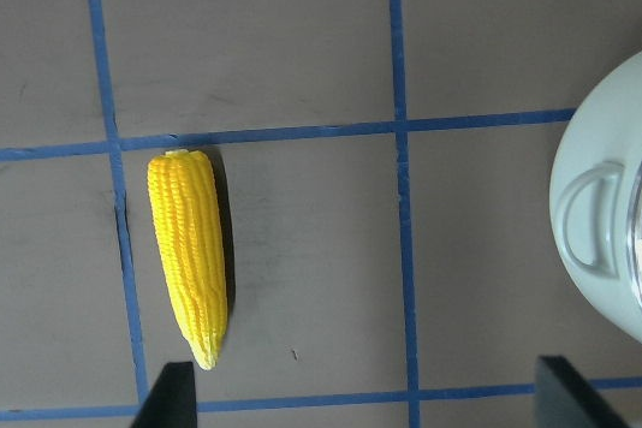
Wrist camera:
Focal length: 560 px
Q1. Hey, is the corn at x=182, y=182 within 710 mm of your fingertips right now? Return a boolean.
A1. true

